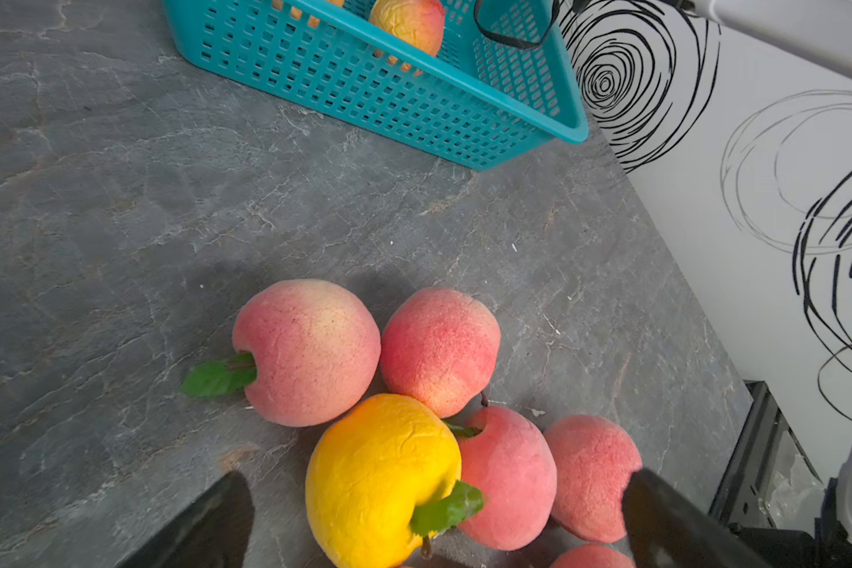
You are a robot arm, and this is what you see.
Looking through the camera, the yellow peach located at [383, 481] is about 0.179 meters away.
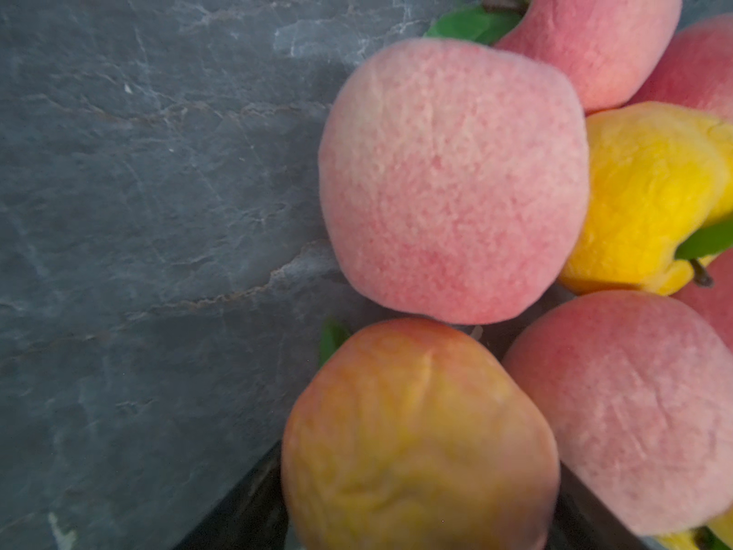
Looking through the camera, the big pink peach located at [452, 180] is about 0.065 meters away.
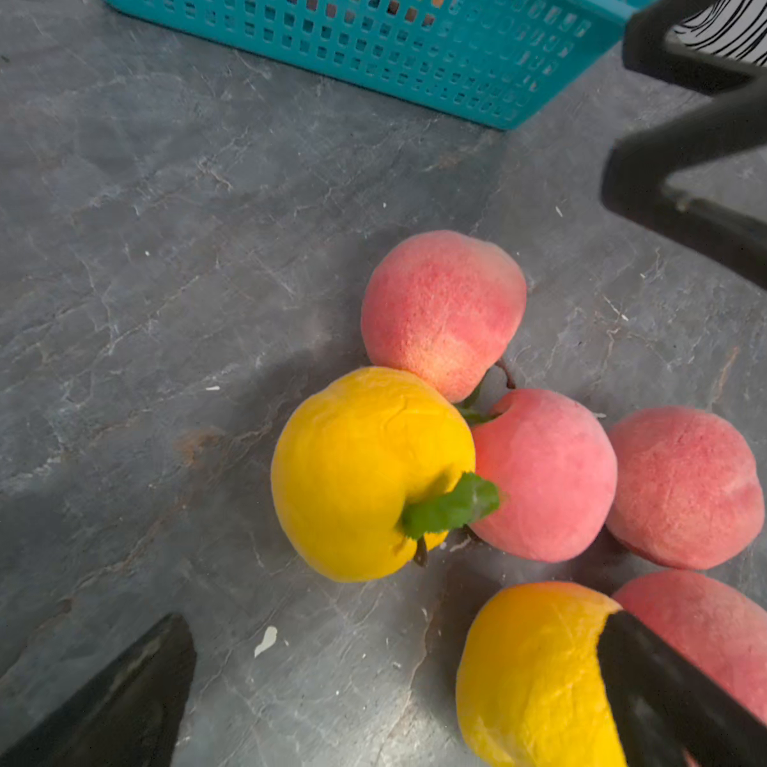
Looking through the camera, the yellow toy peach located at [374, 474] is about 0.143 meters away.
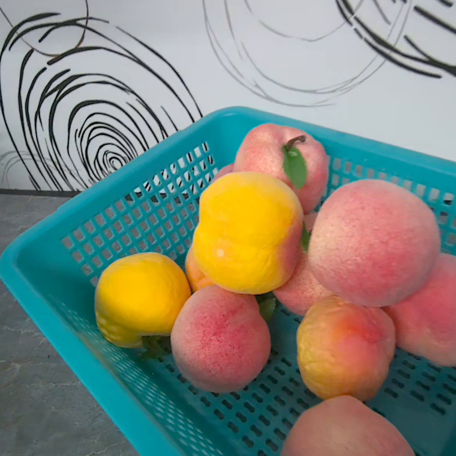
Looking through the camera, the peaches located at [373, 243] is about 0.197 meters away.
